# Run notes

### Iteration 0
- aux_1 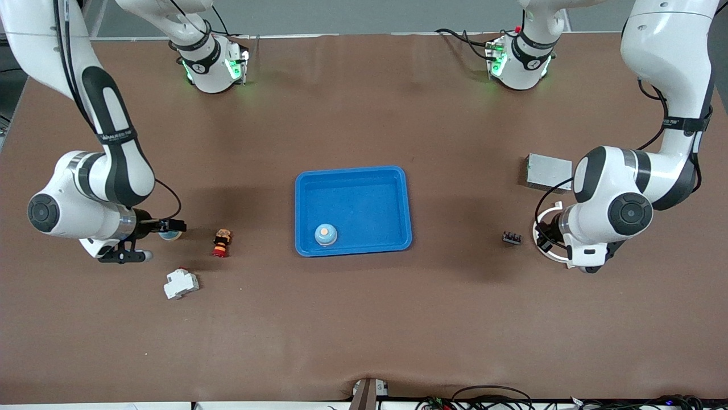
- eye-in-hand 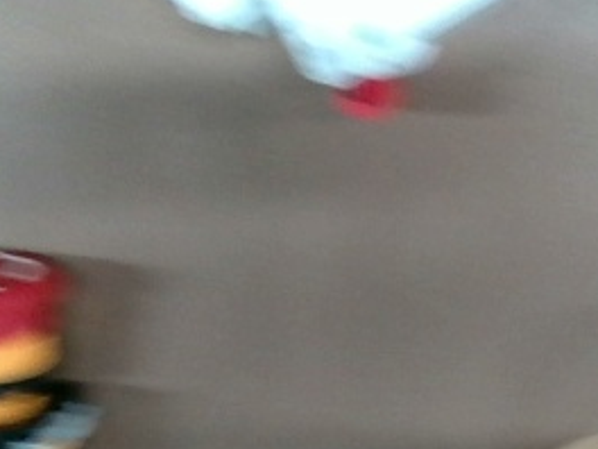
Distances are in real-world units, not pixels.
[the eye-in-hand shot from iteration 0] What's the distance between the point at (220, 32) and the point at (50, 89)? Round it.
2 in
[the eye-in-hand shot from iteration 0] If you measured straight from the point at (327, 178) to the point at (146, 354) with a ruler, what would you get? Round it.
3 in

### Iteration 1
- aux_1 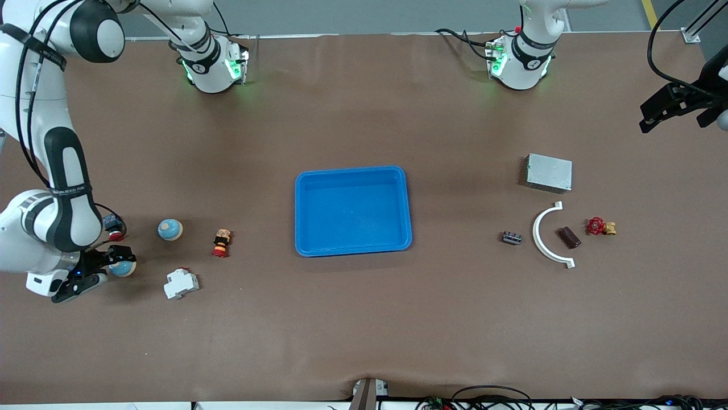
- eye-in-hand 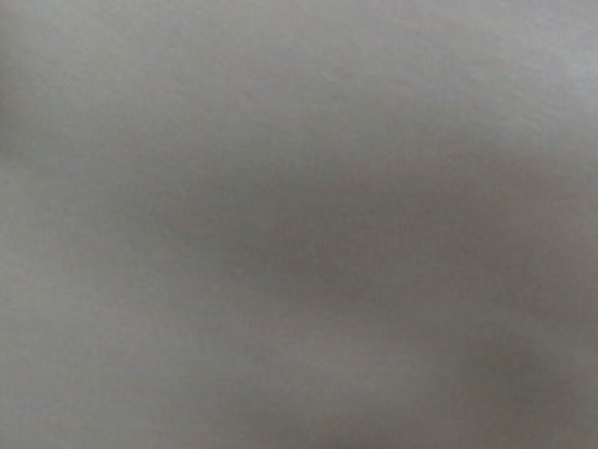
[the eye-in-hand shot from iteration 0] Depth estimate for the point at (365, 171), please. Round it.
9 in
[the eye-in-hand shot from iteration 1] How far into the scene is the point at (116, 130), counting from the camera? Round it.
7 in
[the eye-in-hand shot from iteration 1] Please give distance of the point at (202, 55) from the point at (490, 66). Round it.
2 in
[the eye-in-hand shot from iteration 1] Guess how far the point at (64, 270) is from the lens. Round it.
7 in
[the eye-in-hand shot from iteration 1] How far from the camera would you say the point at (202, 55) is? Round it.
7 in
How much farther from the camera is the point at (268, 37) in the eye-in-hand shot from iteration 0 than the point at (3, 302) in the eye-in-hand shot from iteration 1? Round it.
1 in
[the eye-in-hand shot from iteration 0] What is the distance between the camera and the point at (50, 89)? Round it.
9 in
